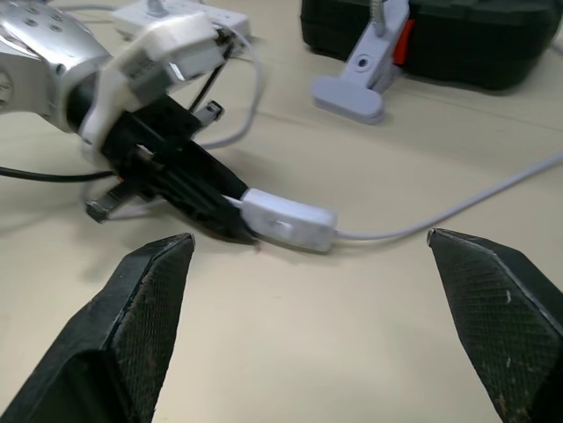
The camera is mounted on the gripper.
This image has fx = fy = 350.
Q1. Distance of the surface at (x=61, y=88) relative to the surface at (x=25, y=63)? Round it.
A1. Straight line: 2 centimeters.

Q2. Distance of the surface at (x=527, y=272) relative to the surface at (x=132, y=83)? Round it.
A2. Straight line: 18 centimeters.

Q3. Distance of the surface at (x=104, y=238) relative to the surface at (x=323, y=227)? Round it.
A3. Straight line: 16 centimeters.

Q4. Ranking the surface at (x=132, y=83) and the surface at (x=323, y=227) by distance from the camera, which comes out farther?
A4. The surface at (x=323, y=227).

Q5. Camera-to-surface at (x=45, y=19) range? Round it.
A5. 22 centimeters.

